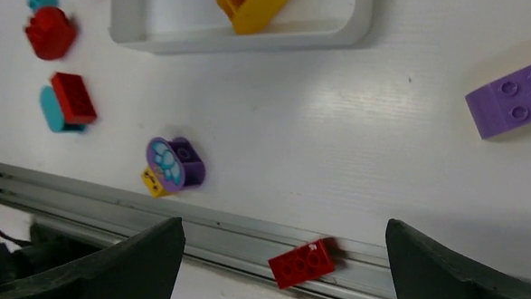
Q: Which way should the wrist camera pan, left or right, to push the purple brick seen at (525,92) out of the image soonest?
A: Left.
Q: Once the picture is given a quarter turn to the right, is the purple brick seen at (525,92) positioned lower or higher than the metal rail seen at (227,240)?
A: Lower.
Q: Which is nearer to bumping into the top border of the picture: the purple brick seen at (525,92) or the metal rail seen at (227,240)?
A: The purple brick.
Q: Someone ordered these by distance from the lens, farthest first: the metal rail seen at (227,240), then the purple brick seen at (525,92). Is that wrong or correct?
A: Correct.
Q: Reading the photo row by row from the top, which of the metal rail seen at (227,240) or the purple brick seen at (525,92) would you reach first?
A: The purple brick.
